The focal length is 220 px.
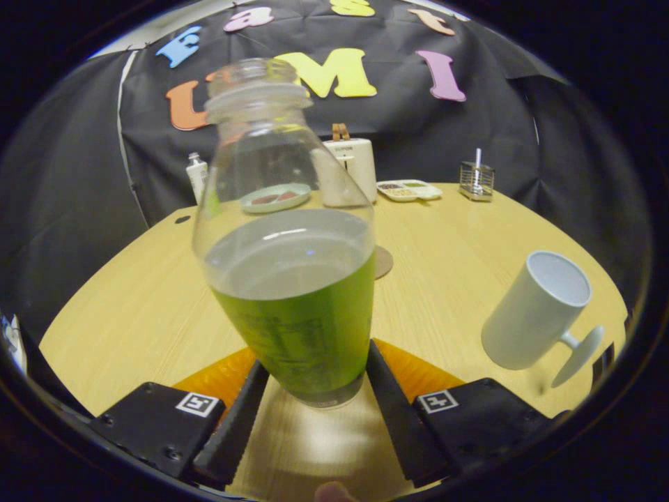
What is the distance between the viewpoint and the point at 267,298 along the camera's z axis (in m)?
0.061

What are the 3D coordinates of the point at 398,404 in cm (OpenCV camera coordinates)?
(2.9, 7.3, 6.9)

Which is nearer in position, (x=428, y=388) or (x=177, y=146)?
(x=428, y=388)

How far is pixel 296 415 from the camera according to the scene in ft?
0.370

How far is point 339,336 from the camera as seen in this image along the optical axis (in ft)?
0.255

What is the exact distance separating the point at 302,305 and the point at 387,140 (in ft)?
2.455

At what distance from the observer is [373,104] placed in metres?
0.577

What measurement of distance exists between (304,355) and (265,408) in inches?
3.99

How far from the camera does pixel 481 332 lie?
0.527 ft

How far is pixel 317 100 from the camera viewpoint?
571 mm

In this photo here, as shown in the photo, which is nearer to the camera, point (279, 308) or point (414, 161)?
point (279, 308)

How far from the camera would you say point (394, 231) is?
36.0cm

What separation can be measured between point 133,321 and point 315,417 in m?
0.257

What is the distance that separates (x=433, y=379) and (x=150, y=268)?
44.8cm

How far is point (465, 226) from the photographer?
36.3 centimetres

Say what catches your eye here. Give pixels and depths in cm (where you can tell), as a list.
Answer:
- wooden table [144, 307]: 21.1 cm
- white box-like appliance [353, 167]: 41.4 cm
- metal holder [477, 180]: 46.5 cm
- small white bottle [196, 174]: 47.5 cm
- divided tray [409, 189]: 51.8 cm
- white cup [534, 310]

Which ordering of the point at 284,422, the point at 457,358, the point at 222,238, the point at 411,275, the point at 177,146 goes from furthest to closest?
the point at 177,146
the point at 411,275
the point at 457,358
the point at 284,422
the point at 222,238

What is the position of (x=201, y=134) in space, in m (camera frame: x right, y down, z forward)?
(-0.476, -0.499, 0.603)
